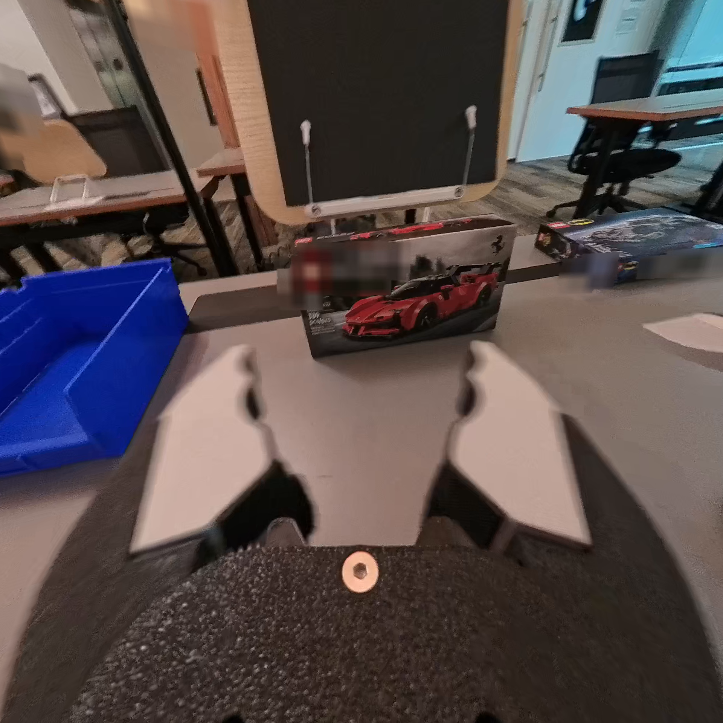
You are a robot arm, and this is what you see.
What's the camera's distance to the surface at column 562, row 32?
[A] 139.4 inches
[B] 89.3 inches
[A]
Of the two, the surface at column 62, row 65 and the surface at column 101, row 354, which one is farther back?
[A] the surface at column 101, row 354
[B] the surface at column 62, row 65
[B]
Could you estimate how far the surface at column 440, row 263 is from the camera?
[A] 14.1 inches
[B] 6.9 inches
[A]
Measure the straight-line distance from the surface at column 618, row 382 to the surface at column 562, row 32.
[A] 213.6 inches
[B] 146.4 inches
[A]
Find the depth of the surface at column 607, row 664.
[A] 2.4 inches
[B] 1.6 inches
[B]
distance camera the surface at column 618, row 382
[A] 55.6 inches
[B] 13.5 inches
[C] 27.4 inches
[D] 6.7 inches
[B]
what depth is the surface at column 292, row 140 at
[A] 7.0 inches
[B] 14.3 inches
[B]
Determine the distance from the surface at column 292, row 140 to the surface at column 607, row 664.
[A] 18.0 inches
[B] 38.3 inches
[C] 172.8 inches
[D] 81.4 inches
[A]
